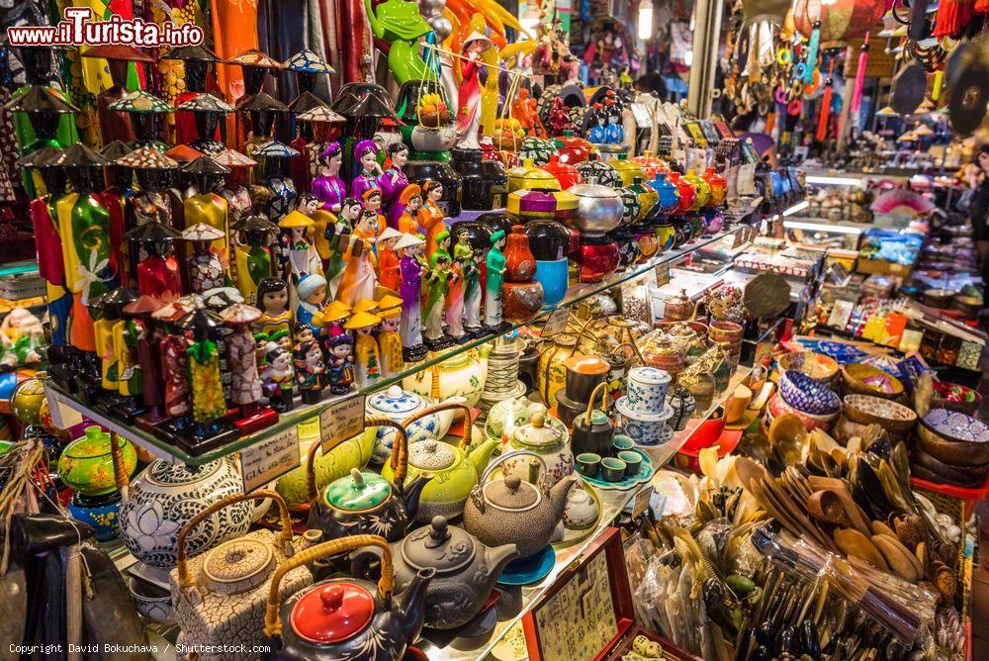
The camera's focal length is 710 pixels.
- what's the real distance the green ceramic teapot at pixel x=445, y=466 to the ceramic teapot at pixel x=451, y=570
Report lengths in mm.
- ~170 mm.
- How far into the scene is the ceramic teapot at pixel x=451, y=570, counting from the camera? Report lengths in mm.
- ~762 mm.
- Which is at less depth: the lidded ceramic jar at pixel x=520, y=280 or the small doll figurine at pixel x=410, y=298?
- The small doll figurine.
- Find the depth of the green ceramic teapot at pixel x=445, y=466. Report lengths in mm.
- ~910 mm.
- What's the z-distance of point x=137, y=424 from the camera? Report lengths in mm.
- ~641 mm.
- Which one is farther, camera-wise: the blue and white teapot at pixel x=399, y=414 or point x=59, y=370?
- The blue and white teapot at pixel x=399, y=414.
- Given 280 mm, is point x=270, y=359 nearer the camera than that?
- No.
